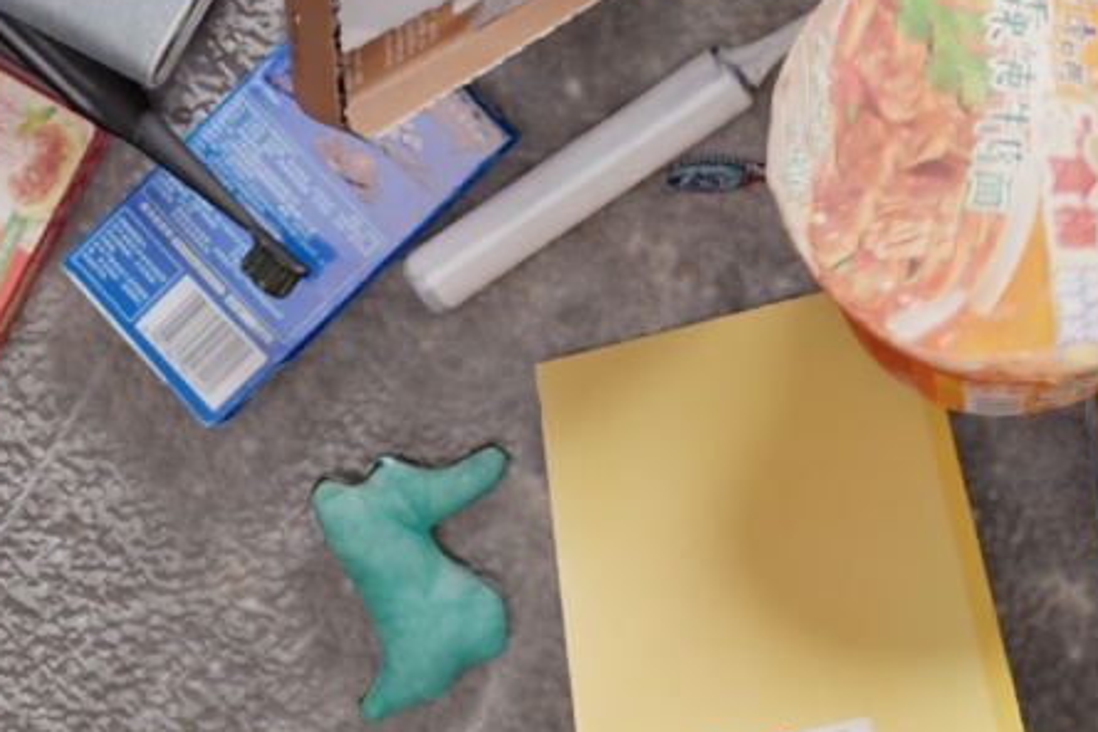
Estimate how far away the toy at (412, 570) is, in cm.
83.5
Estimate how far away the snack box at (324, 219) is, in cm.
83.2
